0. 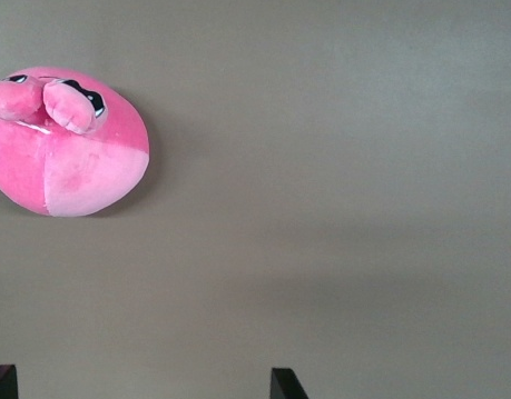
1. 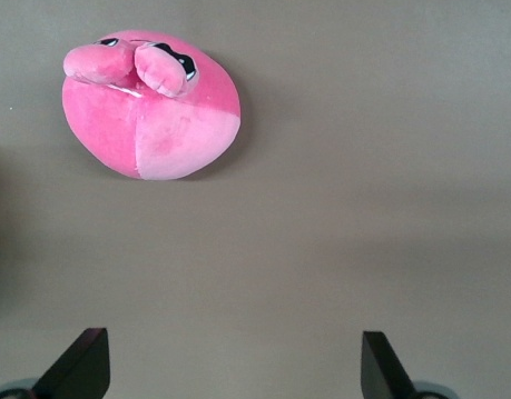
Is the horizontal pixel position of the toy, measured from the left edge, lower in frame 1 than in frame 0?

No

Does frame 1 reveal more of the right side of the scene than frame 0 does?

No

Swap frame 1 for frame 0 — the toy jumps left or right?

Left

